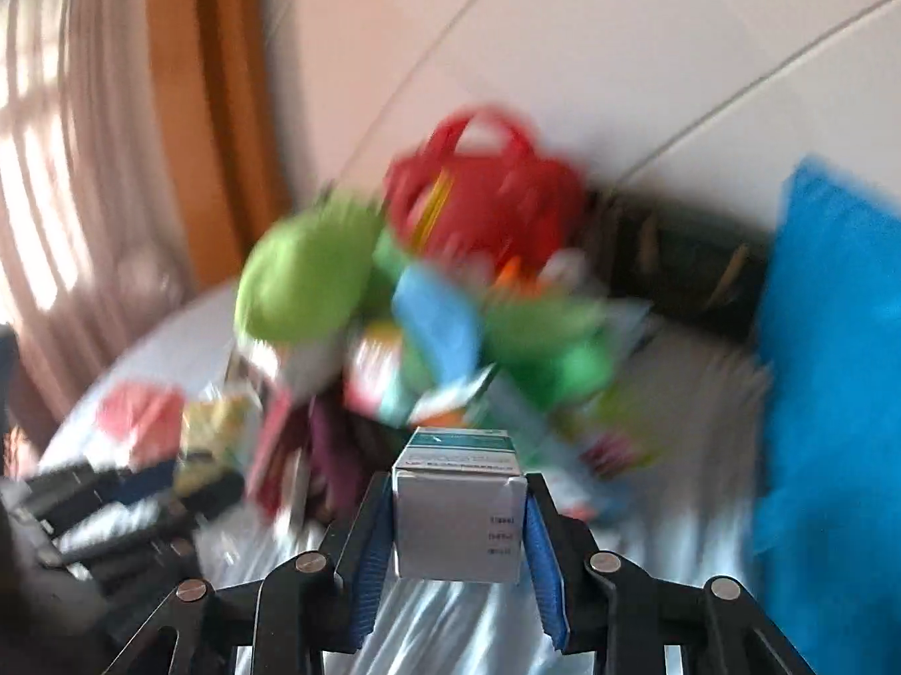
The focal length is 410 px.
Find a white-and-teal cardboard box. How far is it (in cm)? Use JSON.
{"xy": [460, 509], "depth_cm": 10.2}
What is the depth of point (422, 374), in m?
0.296
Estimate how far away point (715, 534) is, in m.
0.270
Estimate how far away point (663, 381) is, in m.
0.420
